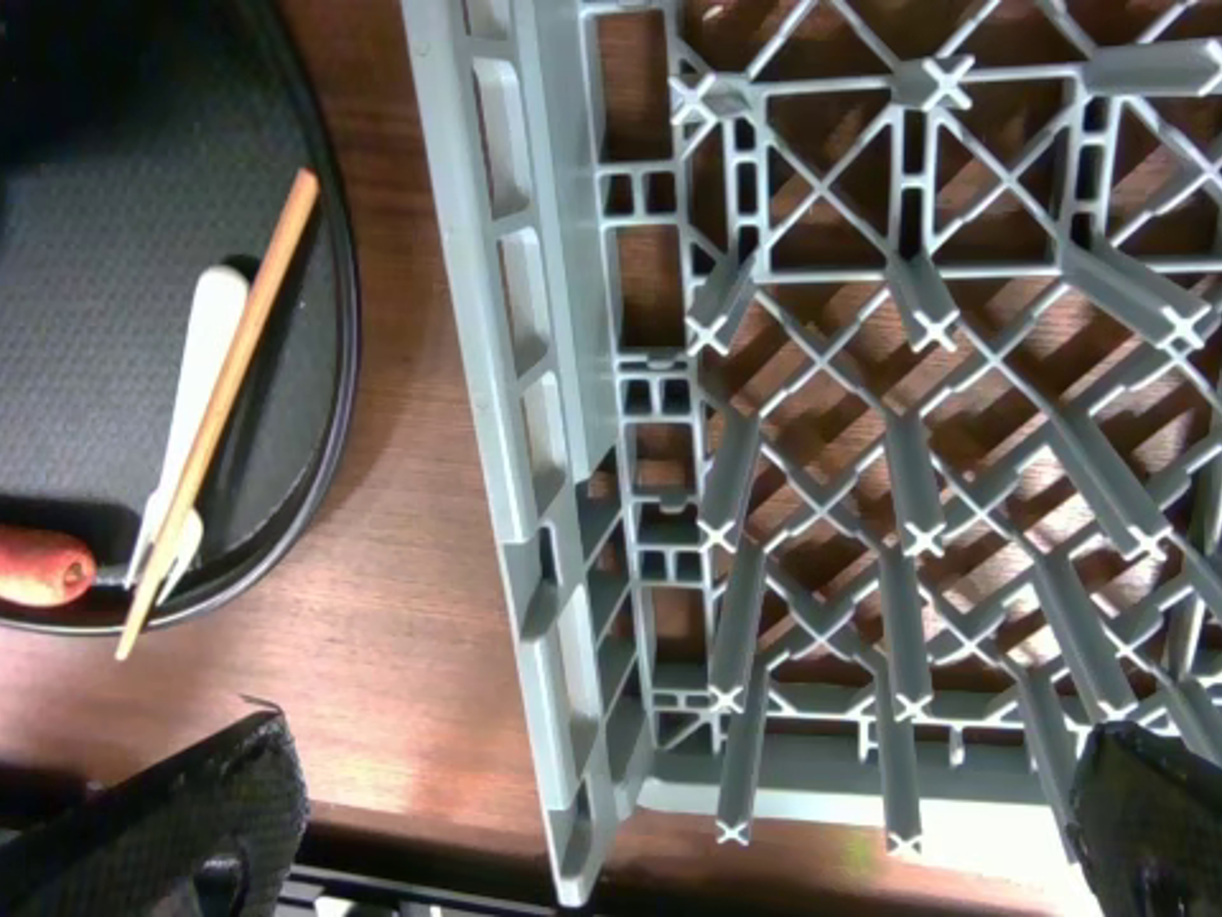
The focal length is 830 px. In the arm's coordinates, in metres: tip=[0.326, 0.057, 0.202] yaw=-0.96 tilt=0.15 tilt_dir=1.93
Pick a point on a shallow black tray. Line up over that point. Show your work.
Shallow black tray: pixel (123, 110)
Spot straight below the gripper: (781, 331)
Offset right in the picture ~ -0.236 m
Offset up in the picture ~ 0.071 m
Picture right, in the arm's axes = (cos(yaw), sin(yaw)) = (cos(-0.96), sin(-0.96)) = (0.574, -0.819)
Picture up, in the arm's axes = (-sin(yaw), cos(yaw)) = (0.819, 0.574)
Move = offset right * picture right + offset up * picture up = -0.236 * (0.574, -0.819) + 0.071 * (0.819, 0.574) = (-0.077, 0.234) m
Goal = tip + move = (0.326, 0.057) + (-0.077, 0.234) = (0.249, 0.291) m
Distance to move = sqrt((-0.077)**2 + 0.234**2) = 0.246 m
Lined up already (within 0.02 m)? 0.246 >= 0.02, so no
